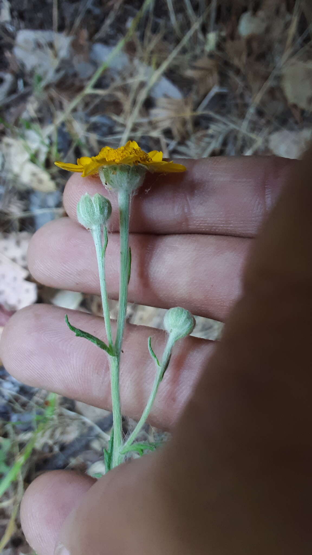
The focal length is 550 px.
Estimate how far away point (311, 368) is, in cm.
7.7
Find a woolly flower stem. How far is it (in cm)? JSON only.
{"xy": [152, 393], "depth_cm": 11.7}
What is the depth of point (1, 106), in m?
0.17
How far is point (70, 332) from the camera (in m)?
0.14
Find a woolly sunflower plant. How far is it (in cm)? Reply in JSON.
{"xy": [95, 218], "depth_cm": 11.7}
